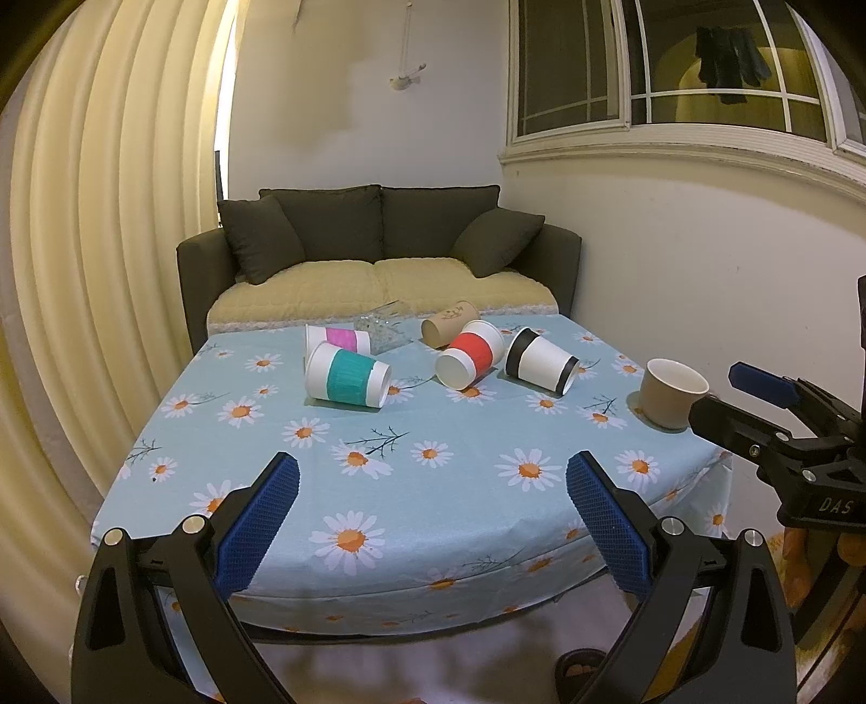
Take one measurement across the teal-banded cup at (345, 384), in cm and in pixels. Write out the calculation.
Physical span ~ 6.1 cm
Edges: (343, 403), (351, 351)
Span in the image = sqrt((351 - 343)**2 + (403 - 351)**2) = 53 px
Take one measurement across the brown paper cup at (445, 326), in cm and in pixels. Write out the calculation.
Physical span ~ 10.4 cm
Edges: (422, 339), (476, 310)
Span in the image = sqrt((476 - 422)**2 + (339 - 310)**2) = 61 px
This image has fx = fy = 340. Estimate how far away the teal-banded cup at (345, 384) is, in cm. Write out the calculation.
Depth = focal length * physical span / span in the image = 340 * 6.1 / 53 = 39.1 cm
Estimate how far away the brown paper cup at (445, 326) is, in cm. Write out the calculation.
Depth = focal length * physical span / span in the image = 340 * 10.4 / 61 = 58.0 cm
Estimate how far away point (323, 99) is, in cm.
113.1
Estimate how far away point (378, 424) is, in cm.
37.3
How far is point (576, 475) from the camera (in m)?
0.103
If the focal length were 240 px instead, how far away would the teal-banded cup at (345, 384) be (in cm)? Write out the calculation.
Depth = focal length * physical span / span in the image = 240 * 6.1 / 53 = 27.6 cm
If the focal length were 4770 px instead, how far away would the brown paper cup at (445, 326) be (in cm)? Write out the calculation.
Depth = focal length * physical span / span in the image = 4770 * 10.4 / 61 = 813.2 cm
